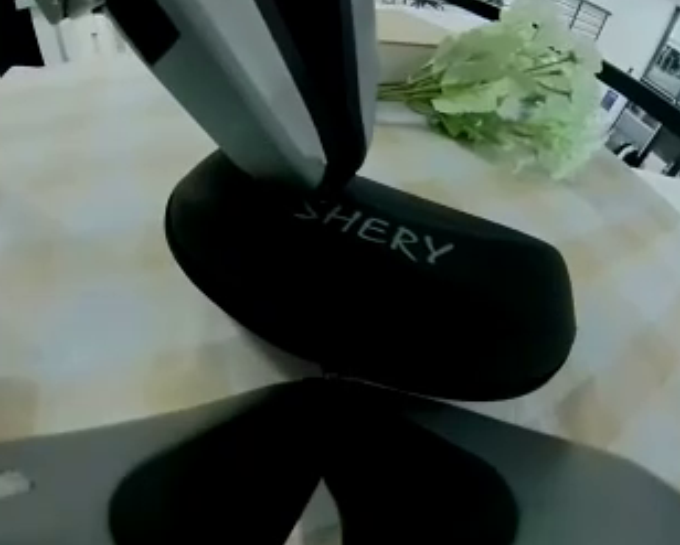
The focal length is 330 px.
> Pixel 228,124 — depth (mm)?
about 91 millimeters
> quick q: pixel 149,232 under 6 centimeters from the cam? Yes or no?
no
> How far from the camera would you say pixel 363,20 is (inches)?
about 4.0 inches
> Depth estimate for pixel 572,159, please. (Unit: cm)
about 21.4 centimeters
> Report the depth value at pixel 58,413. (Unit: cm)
about 9.5 centimeters
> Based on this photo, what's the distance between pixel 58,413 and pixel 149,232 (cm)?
about 8.7 centimeters
